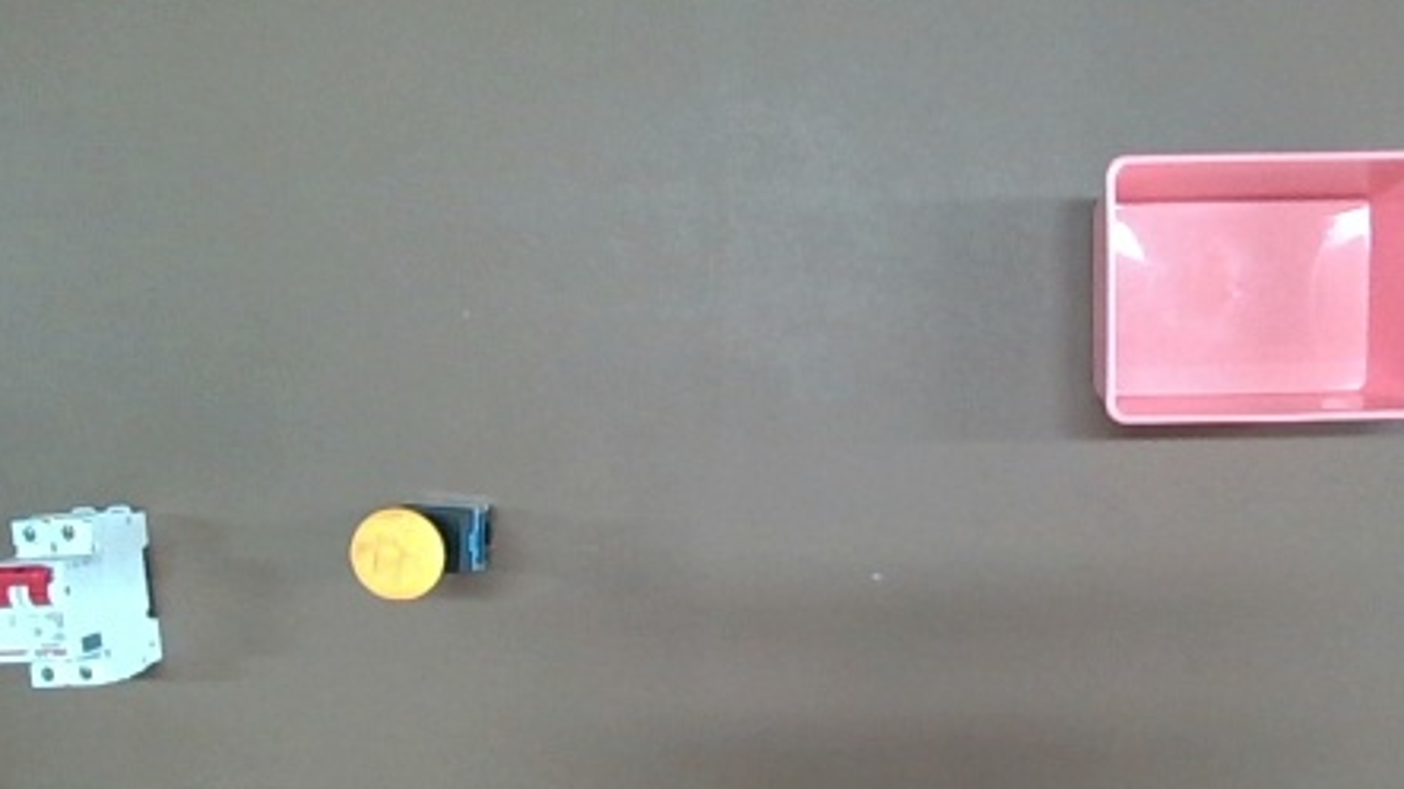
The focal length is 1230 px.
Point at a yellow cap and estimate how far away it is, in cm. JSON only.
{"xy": [397, 549], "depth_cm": 51.1}
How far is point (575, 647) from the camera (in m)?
0.595
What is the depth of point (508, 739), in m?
0.601
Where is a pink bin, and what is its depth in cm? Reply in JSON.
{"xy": [1266, 286], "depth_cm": 57.2}
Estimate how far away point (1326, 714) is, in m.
0.597
